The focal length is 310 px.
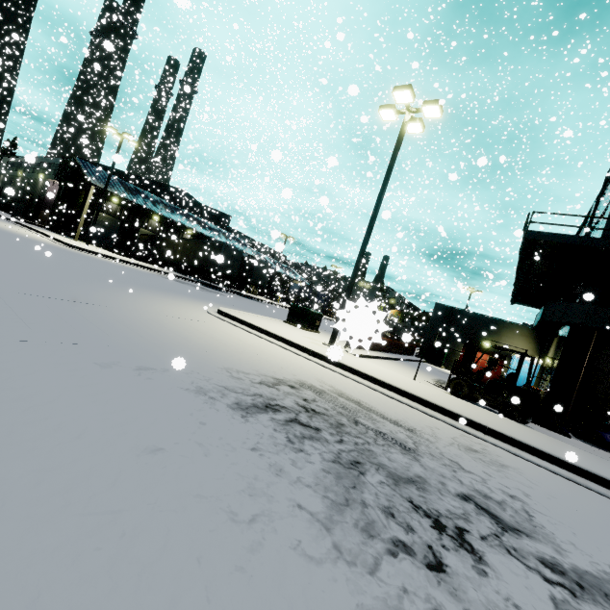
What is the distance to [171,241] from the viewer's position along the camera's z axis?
111ft

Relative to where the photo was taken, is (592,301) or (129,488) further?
(592,301)

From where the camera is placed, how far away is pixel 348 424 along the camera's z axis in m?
4.83

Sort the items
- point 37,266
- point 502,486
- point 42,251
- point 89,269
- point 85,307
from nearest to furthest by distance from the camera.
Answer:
point 502,486 → point 85,307 → point 37,266 → point 89,269 → point 42,251

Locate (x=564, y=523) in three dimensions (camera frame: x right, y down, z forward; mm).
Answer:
(3281, 2774, 3894)

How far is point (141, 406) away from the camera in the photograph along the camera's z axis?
3272 millimetres

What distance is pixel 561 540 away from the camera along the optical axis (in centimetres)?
343

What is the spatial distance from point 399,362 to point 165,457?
1640 cm

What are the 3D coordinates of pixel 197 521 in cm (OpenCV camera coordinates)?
(-71, 143, 202)

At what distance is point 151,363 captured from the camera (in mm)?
4624

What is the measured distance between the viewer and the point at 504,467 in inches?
210

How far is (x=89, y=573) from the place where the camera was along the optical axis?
4.99 feet

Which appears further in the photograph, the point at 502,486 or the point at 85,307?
the point at 85,307

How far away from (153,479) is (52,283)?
809cm

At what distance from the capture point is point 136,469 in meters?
2.32

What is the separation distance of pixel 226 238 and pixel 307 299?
102 ft

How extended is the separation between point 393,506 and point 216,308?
42.3 ft

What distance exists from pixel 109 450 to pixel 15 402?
102 centimetres

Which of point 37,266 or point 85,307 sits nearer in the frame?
point 85,307

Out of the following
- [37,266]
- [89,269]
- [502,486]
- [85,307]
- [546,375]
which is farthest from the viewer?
[546,375]

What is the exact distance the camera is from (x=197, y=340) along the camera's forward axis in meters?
7.11

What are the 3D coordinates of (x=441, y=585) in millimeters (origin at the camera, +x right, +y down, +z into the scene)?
(965, 1991, 2182)

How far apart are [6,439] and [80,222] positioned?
107ft
